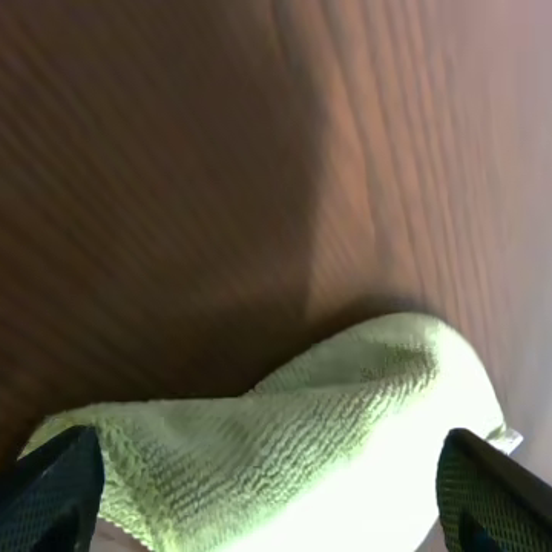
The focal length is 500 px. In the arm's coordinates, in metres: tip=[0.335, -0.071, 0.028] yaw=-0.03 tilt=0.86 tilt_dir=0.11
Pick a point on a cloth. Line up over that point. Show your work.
Cloth: at (278, 437)
Going straight down, the gripper lands at: (133, 375)
Error right in the picture ≈ 0.028 m
Error up in the picture ≈ -0.022 m
Picture right, in the arm's axes = (cos(yaw), sin(yaw)) = (cos(-0.03), sin(-0.03)) = (1.000, -0.030)
Picture up, in the arm's axes = (-sin(yaw), cos(yaw)) = (0.030, 1.000)
Move = error right × picture right + error up × picture up = 0.028 × (1.000, -0.030) + (-0.022) × (0.030, 1.000) = (0.027, -0.023) m
Target = tip + move = (0.335, -0.071) + (0.027, -0.023) = (0.362, -0.094) m
Length of the move = √(0.027² + (-0.023)²) = 0.035 m
Lined up before moving (within 0.02 m)? 0.035 ≥ 0.02, so no
